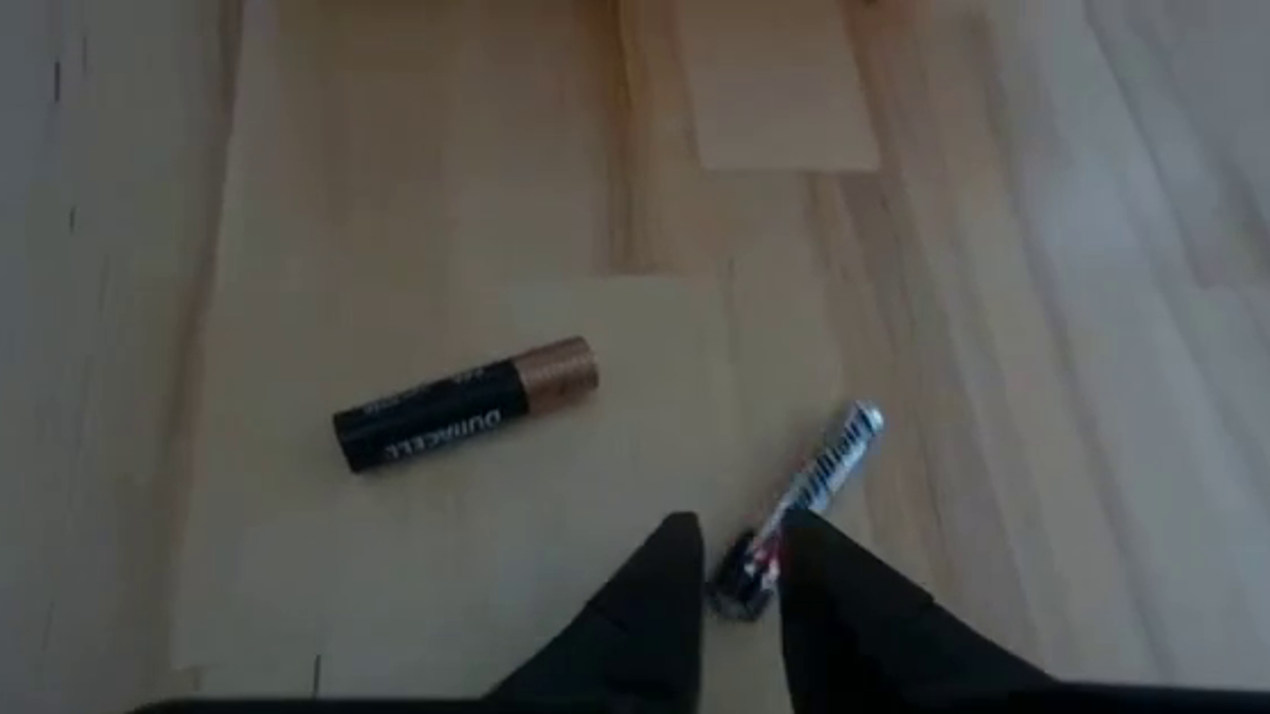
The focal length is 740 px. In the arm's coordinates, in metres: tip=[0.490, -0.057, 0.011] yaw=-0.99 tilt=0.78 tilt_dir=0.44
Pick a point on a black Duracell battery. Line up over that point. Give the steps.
Black Duracell battery: at (424, 419)
Going straight down, the gripper lands at: (700, 561)
Gap right in the image ≈ -0.046 m
Gap up in the image ≈ 0.019 m
Image right, in the arm's axes = (cos(yaw), sin(yaw)) = (cos(-0.99), sin(-0.99)) = (0.549, -0.836)
Image up, in the arm's axes = (-sin(yaw), cos(yaw)) = (0.836, 0.549)
Move = gap right · image right + gap up · image up = -0.046 · (0.549, -0.836) + 0.019 · (0.836, 0.549) = (-0.009, 0.049) m
Goal = tip + move = (0.490, -0.057) + (-0.009, 0.049) = (0.481, -0.008) m
Length of the move = √((-0.009)² + 0.049²) = 0.050 m
Lined up already (within 0.02 m)? 0.050 ≥ 0.02, so no
